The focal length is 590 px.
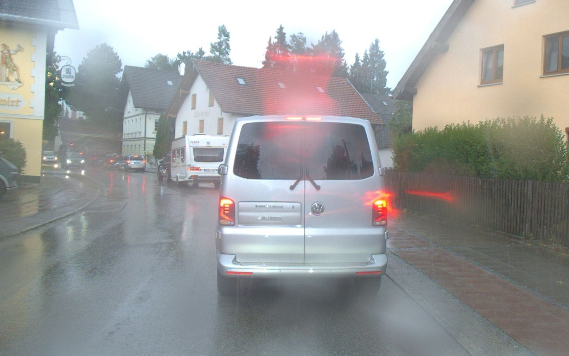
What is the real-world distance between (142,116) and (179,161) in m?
41.6

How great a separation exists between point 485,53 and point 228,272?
16279 millimetres

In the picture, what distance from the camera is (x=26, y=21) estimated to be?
80.3ft

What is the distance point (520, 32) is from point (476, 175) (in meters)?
7.47

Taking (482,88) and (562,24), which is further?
(482,88)

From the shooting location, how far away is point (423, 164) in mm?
15846

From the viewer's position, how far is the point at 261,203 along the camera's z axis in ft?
19.4

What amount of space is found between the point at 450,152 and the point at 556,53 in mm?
5666

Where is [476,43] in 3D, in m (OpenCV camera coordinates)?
(6.57, -4.37, 19.76)

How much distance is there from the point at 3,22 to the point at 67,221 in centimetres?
1382

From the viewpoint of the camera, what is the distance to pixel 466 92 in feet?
66.2

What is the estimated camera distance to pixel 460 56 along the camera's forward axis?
20442 millimetres

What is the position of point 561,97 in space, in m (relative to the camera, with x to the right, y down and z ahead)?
(7.99, -2.21, 16.65)

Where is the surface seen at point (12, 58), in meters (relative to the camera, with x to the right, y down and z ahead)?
(-11.75, -4.92, 25.42)

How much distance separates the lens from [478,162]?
1289 cm

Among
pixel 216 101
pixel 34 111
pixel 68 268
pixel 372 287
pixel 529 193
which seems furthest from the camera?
pixel 216 101

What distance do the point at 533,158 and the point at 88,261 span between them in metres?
7.84

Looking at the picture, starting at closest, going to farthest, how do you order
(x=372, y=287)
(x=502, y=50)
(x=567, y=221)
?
(x=372, y=287) → (x=567, y=221) → (x=502, y=50)

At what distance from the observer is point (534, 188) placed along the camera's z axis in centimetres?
1044

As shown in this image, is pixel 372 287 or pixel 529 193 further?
pixel 529 193

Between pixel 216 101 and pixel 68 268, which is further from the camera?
pixel 216 101

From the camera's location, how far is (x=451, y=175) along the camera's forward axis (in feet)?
45.3

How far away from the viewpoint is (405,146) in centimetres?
1694
